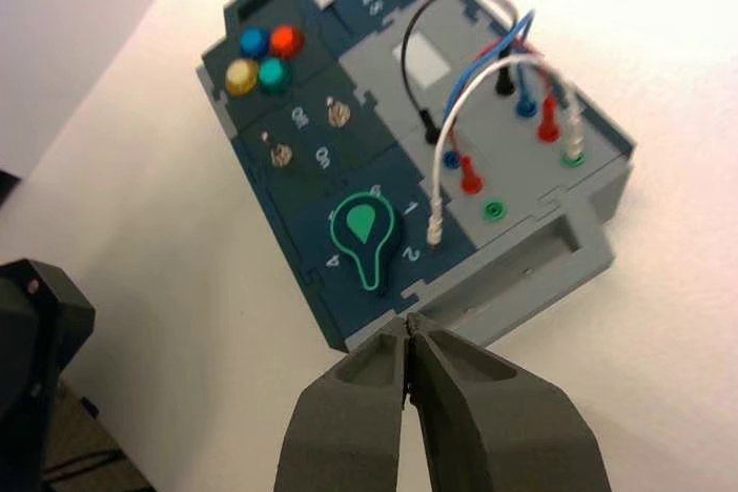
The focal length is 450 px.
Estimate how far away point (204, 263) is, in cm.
44.2
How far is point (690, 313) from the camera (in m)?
0.295
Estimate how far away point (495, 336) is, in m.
0.254
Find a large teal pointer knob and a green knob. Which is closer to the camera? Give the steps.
Large teal pointer knob: pixel (366, 233), depth ≈ 27.1 cm
Green knob: pixel (273, 67), depth ≈ 35.9 cm
Depths: 27.1 < 35.9
Closer: large teal pointer knob
